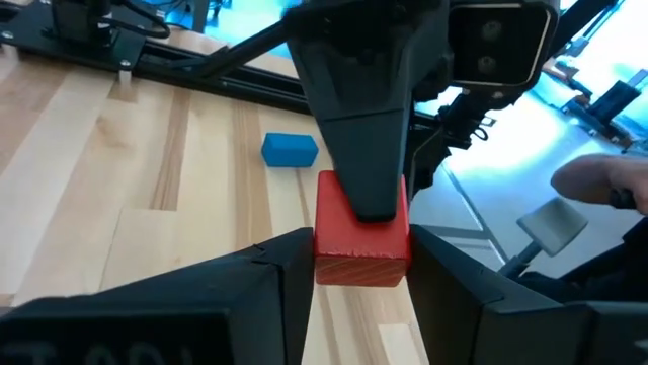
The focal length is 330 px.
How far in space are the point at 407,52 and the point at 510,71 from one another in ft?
0.281

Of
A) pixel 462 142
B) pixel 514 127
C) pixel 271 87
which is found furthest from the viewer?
pixel 514 127

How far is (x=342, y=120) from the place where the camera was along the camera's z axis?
0.104 m

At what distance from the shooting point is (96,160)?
30.5 cm

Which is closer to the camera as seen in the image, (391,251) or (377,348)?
(391,251)

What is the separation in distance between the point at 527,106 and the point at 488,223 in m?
3.039

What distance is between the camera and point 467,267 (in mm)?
75

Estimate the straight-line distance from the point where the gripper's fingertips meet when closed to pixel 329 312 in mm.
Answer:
200

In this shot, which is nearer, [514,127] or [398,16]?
[398,16]

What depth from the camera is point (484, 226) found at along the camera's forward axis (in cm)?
196.2

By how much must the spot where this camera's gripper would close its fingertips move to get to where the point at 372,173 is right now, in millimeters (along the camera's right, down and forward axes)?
(3, -23, -11)

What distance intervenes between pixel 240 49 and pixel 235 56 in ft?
0.037

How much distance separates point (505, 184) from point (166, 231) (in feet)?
8.743

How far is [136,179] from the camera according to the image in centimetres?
30.7

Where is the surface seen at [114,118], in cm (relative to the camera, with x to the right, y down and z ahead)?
(-23.0, -7.4, 35.2)

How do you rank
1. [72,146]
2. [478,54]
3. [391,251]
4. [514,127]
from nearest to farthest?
[391,251] < [478,54] < [72,146] < [514,127]

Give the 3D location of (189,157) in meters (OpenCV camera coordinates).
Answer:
(-0.149, -0.031, 0.354)

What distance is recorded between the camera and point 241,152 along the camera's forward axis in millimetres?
392

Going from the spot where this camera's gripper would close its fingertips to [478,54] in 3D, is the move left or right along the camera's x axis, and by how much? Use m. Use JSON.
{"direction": "right", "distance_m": 0.065}

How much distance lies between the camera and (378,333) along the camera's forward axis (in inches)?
11.44

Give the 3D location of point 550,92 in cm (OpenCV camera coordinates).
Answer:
(255.3, -106.8, 371.9)

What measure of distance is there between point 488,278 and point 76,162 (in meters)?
0.349

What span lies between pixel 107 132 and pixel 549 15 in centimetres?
37.6

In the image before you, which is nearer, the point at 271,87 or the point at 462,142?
the point at 271,87

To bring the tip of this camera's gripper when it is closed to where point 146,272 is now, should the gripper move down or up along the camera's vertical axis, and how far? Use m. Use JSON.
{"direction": "down", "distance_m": 0.047}

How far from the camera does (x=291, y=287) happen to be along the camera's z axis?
0.072m

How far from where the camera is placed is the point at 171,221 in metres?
0.290
